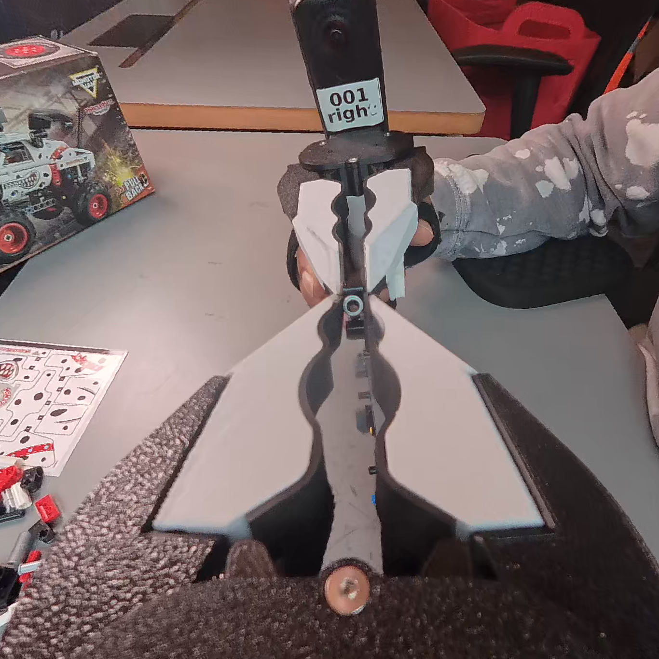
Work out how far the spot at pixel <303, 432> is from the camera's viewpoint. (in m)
0.080
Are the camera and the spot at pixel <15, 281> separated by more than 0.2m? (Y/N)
Y
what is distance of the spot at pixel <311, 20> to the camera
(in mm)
212
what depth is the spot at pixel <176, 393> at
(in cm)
31.2
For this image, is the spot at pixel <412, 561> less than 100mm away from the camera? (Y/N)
N
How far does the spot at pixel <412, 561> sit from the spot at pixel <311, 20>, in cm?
30.8
